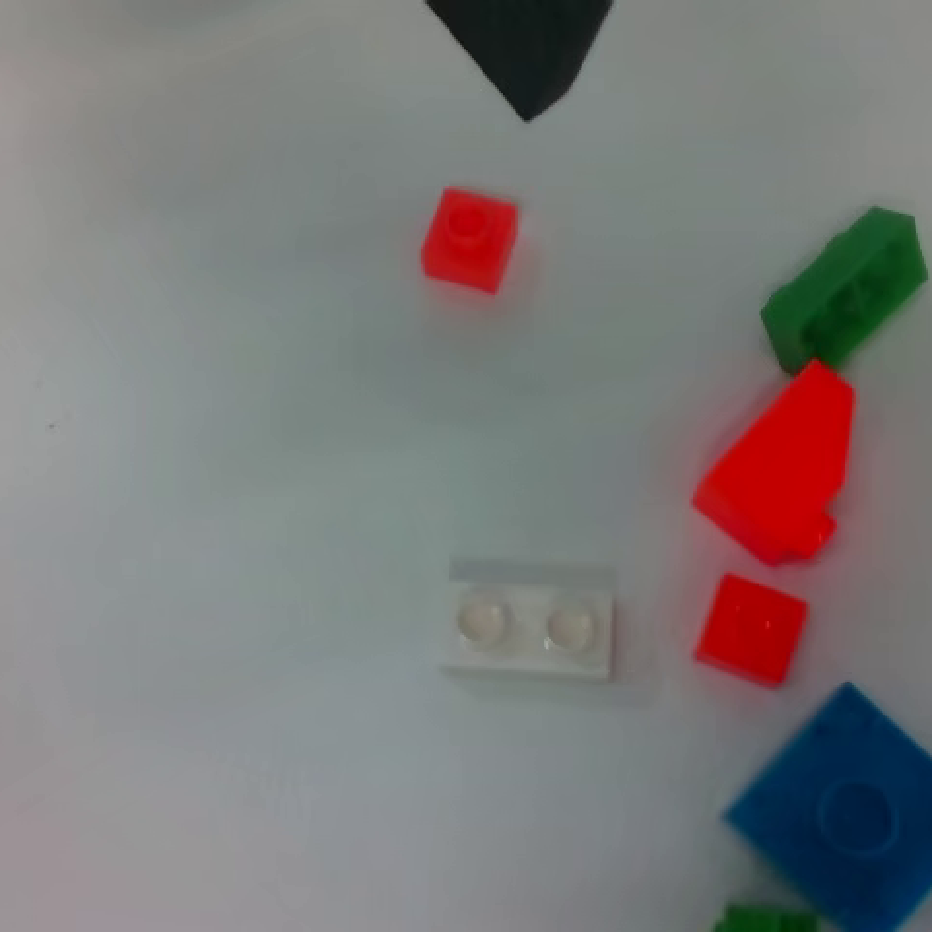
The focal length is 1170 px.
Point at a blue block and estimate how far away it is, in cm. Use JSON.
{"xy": [857, 814], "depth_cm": 19.8}
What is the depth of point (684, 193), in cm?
24.1
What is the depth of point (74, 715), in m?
0.217
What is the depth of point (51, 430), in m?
0.234
